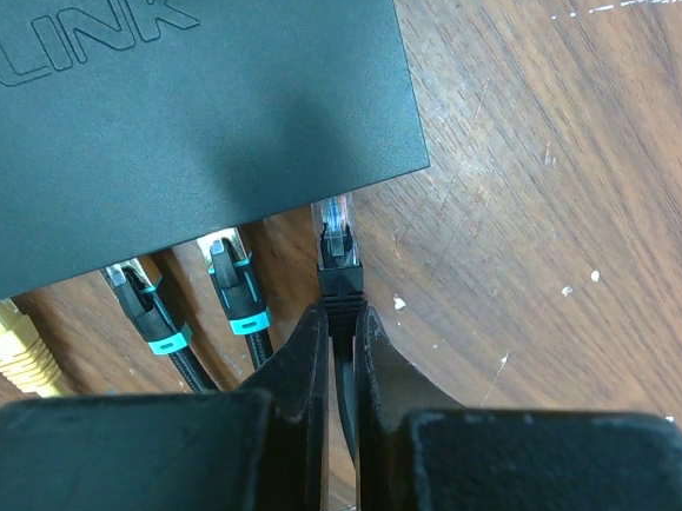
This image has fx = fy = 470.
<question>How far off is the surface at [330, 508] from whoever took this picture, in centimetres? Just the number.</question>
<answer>18.9</answer>
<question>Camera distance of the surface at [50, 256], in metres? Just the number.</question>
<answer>0.113</answer>
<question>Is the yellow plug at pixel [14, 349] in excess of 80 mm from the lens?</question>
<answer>Yes.</answer>
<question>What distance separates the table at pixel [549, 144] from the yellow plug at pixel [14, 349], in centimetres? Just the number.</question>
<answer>16.9</answer>
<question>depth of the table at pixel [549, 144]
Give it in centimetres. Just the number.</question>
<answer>13.7</answer>
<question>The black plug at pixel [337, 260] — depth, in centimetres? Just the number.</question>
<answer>13.1</answer>
